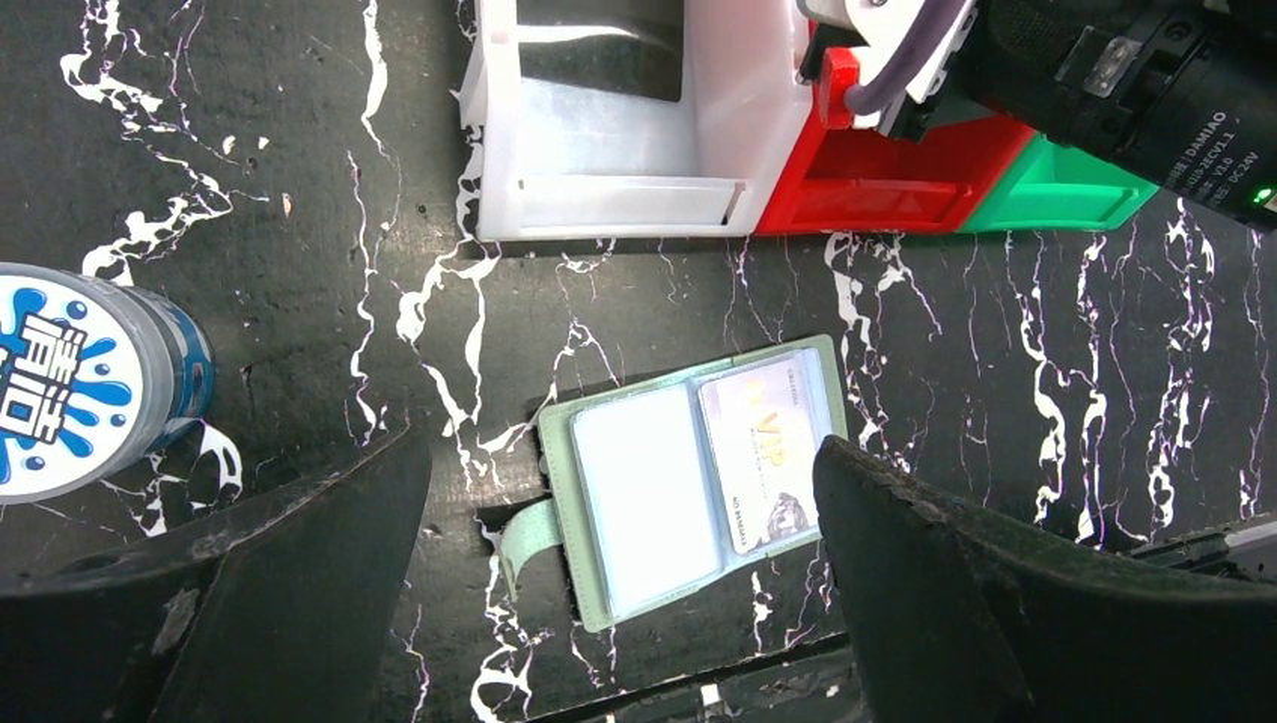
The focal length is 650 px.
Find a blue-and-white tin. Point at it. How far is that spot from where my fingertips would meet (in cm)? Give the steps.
Where the fingertips would meet: pixel (616, 445), depth: about 14.9 cm
Blue-and-white tin: pixel (104, 350), depth: about 17.6 cm
Forward = object depth - fingertip depth = 17.6 - 14.9 = 2.7 cm
Right of the fingertips: about -14.1 cm
Down from the fingertips: about -2.3 cm
Total distance = sqrt(forward^2 + right^2 + down^2) = sqrt(2.7^2 + (-14.1)^2 + (-2.3)^2) = 14.5 cm
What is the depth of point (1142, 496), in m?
0.433
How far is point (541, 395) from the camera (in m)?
0.290
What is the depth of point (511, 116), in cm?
21.3
